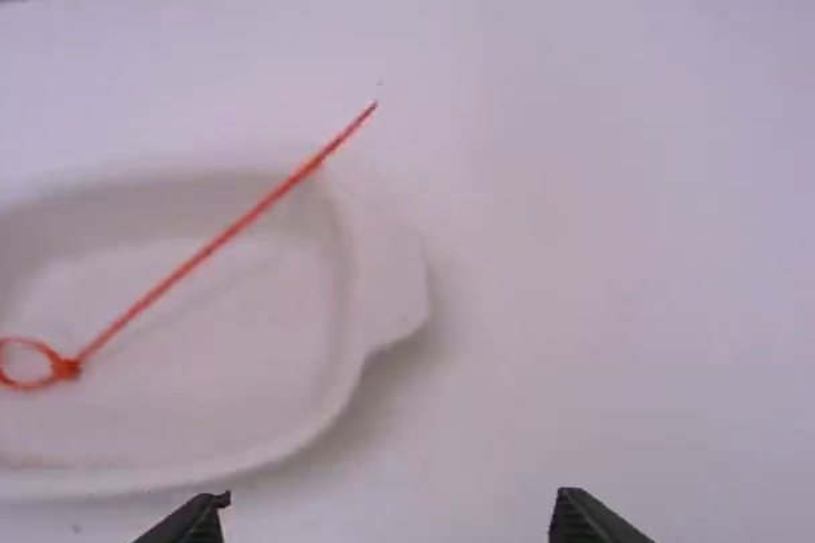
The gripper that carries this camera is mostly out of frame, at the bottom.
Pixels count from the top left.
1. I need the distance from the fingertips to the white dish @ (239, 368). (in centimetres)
Approximately 14.9 cm.
